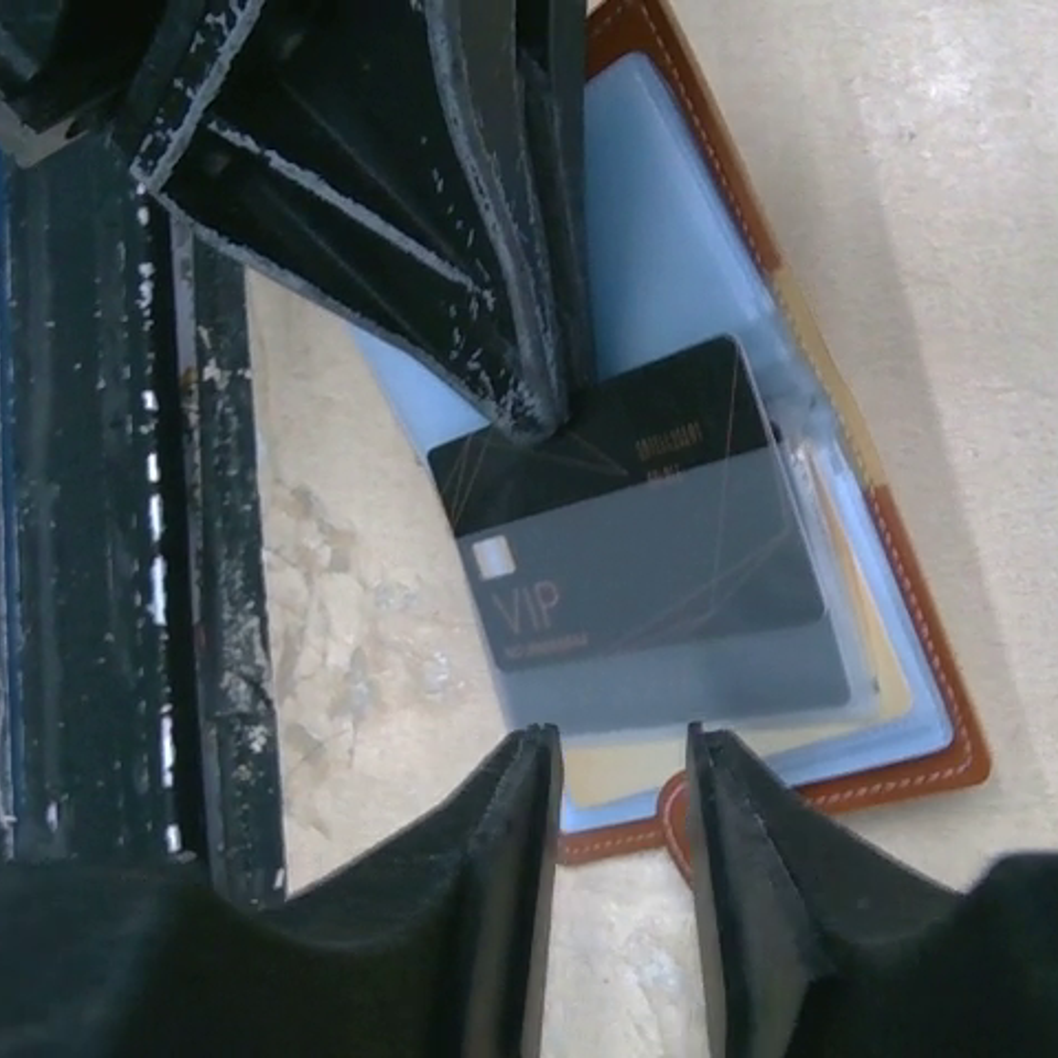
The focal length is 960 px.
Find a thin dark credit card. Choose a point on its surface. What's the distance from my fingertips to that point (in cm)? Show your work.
Where the fingertips would meet: at (624, 712), depth ~ 14.8 cm
Thin dark credit card: at (622, 523), depth ~ 18.6 cm
Ahead = object depth - fingertip depth = 18.6 - 14.8 = 3.8 cm
Right of the fingertips ~ -0.1 cm
Down from the fingertips ~ -3.0 cm
Distance = sqrt(ahead**2 + right**2 + down**2) = sqrt(3.8**2 + (-0.1)**2 + (-3.0)**2) = 4.8 cm
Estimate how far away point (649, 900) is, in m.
0.214
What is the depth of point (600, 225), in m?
0.184
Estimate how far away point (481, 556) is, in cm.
20.4
